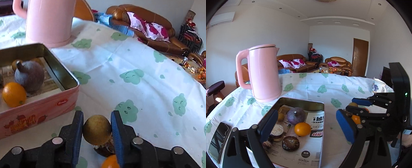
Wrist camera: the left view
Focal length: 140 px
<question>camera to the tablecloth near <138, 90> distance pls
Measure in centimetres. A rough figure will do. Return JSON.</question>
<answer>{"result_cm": 31}</answer>
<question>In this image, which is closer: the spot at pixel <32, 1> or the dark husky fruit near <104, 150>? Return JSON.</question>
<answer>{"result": "dark husky fruit near <104, 150>"}</answer>
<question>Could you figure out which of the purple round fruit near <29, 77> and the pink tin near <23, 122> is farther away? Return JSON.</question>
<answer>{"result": "purple round fruit"}</answer>
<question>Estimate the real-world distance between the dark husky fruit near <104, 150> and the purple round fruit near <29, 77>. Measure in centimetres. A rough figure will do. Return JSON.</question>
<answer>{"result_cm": 15}</answer>
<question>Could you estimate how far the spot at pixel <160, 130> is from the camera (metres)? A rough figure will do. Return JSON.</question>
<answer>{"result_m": 0.23}</answer>
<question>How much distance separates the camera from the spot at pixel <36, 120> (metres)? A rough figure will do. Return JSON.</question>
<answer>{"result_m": 0.16}</answer>
